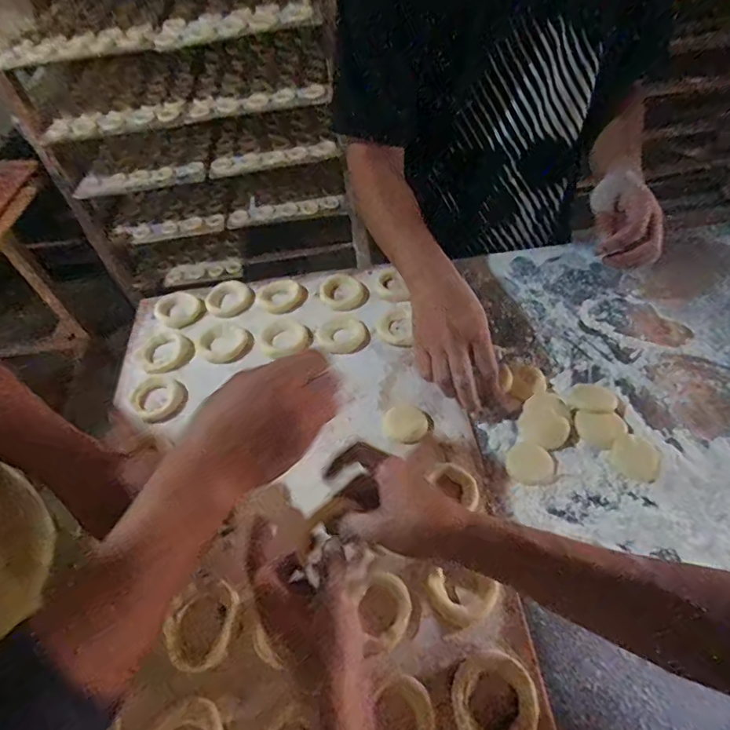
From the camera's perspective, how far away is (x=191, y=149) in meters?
1.74

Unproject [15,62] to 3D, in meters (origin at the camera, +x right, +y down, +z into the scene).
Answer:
(-0.994, -0.860, 1.379)

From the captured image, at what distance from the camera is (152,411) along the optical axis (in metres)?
0.57

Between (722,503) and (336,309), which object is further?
(336,309)

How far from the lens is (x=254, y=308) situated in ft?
2.19

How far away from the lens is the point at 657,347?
579mm

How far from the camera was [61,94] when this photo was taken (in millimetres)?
1489

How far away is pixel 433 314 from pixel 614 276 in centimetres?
28.9

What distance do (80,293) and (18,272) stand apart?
222 mm

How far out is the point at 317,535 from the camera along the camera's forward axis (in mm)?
397

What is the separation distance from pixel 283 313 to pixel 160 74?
1.38m

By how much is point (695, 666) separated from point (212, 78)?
1.86 metres

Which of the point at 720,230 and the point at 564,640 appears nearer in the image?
the point at 564,640

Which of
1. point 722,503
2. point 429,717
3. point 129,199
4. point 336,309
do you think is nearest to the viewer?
point 429,717

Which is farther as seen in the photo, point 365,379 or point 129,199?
point 129,199

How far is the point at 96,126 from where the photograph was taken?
151.1 centimetres

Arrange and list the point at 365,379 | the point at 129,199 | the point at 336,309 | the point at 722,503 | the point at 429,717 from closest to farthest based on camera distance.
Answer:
the point at 429,717 → the point at 722,503 → the point at 365,379 → the point at 336,309 → the point at 129,199

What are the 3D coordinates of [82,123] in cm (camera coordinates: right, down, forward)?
(-87.4, -74.7, 150.2)

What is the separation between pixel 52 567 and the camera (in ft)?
1.52

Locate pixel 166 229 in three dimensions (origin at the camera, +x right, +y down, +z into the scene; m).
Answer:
(-0.708, -0.482, 1.728)

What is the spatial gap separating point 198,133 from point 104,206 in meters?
0.42

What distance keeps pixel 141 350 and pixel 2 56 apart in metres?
1.33

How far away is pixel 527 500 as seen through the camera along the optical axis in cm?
47.8
